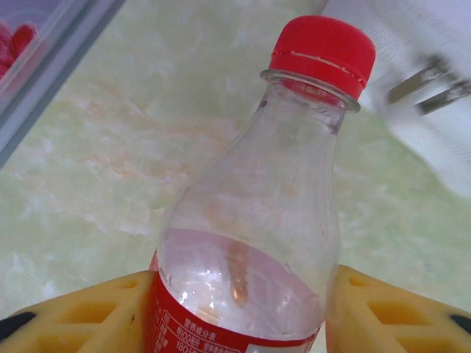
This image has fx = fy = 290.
### Hey, can you tell me if the red cap near [322, 48] is narrower than 0.04 m?
yes

### To put the red cap near [322, 48] where the red-capped bottle is, should it go right or left in the photo?
left

### To head to the red cap near [322, 48], should the red-capped bottle move down or up in the image?
up

